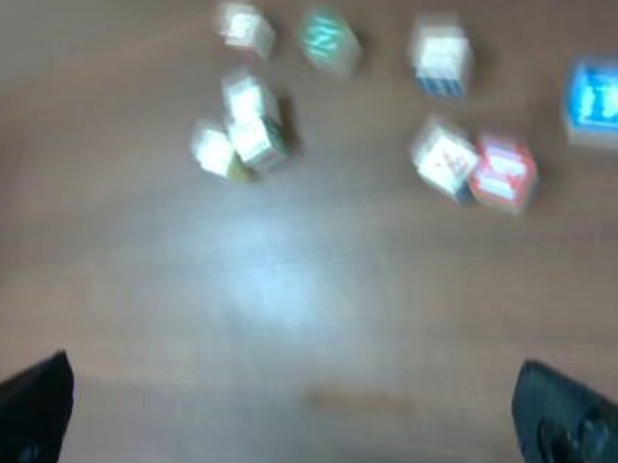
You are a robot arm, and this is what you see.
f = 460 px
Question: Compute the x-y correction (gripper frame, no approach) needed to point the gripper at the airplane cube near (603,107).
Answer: Approximately 18.1 centimetres to the right and 1.7 centimetres up.

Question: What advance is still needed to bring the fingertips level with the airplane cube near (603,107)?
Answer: Something like 19.8 centimetres.

